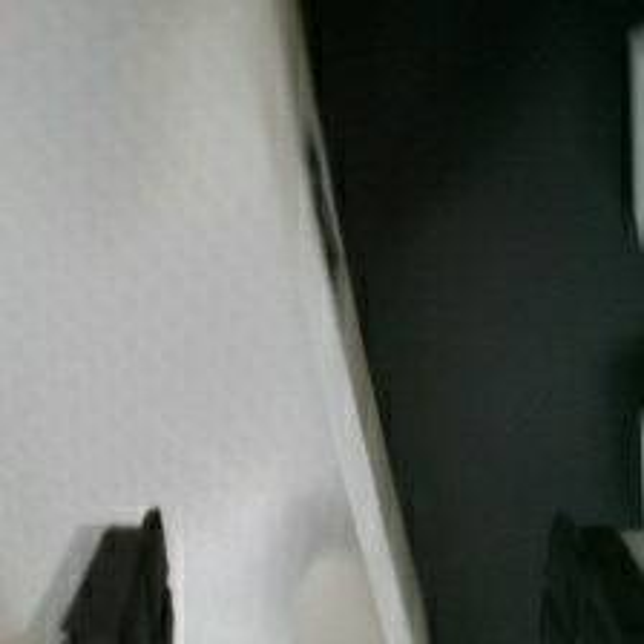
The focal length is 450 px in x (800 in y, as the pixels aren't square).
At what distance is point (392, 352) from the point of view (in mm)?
133

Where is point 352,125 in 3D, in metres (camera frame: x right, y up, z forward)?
(0.007, 0.028, 0.118)

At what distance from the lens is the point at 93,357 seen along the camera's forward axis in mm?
135

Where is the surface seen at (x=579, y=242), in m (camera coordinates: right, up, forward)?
(0.068, 0.011, 0.123)

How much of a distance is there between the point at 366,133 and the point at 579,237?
60 millimetres

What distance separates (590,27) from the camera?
0.363 ft

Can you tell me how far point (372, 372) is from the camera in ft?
0.44

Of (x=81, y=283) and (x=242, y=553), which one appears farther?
(x=242, y=553)

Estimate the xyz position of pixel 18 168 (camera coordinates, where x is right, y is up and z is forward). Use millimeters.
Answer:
(-82, 22, 122)

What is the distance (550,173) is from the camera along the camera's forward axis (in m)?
0.12

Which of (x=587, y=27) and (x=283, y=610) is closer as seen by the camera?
(x=587, y=27)

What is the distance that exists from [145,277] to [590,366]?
0.420 ft

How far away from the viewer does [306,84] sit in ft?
0.38

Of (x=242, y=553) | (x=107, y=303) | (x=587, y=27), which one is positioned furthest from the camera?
(x=242, y=553)

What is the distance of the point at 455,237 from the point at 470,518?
0.05 metres

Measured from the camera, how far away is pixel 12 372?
137 mm

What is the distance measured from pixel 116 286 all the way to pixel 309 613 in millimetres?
87

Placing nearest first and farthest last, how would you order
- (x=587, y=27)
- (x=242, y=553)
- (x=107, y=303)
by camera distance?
(x=587, y=27), (x=107, y=303), (x=242, y=553)

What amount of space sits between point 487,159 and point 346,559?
0.08 m

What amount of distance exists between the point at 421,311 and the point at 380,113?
0.111 ft

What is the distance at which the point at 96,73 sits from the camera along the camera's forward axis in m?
0.12

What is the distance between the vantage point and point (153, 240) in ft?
0.41

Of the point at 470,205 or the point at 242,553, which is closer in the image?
the point at 470,205
